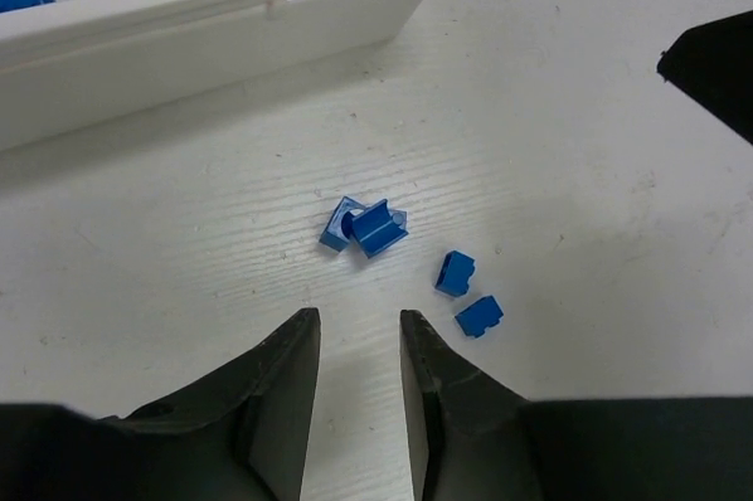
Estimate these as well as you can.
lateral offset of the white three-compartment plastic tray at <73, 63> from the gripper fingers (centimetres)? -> left by 7.9 centimetres
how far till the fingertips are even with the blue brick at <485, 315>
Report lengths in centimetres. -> approx. 2.6 centimetres
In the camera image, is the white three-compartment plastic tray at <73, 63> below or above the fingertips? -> above
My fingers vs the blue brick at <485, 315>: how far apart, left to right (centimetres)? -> right by 4.5 centimetres
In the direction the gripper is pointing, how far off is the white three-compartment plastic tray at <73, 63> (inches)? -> approx. 1.8 inches
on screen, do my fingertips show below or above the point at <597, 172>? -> below
